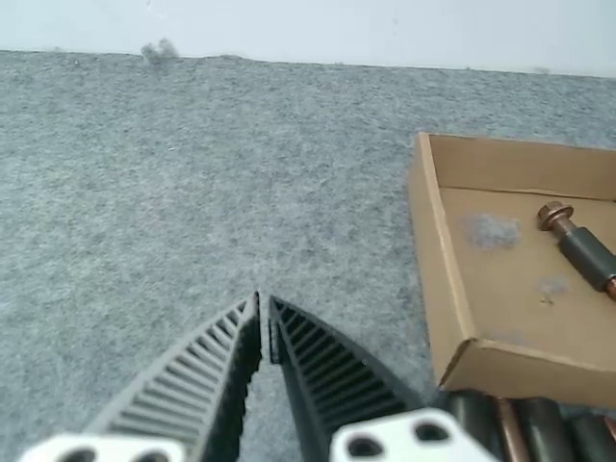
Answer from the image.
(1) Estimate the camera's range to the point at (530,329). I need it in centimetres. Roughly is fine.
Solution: 22 centimetres.
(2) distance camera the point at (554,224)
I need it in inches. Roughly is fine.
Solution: 10 inches.
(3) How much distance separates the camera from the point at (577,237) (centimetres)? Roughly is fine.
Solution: 25 centimetres.
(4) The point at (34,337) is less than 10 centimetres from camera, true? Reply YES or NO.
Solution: NO.
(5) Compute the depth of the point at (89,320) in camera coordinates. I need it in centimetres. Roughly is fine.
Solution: 21 centimetres.
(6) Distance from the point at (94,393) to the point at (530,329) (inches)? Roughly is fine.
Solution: 8 inches.
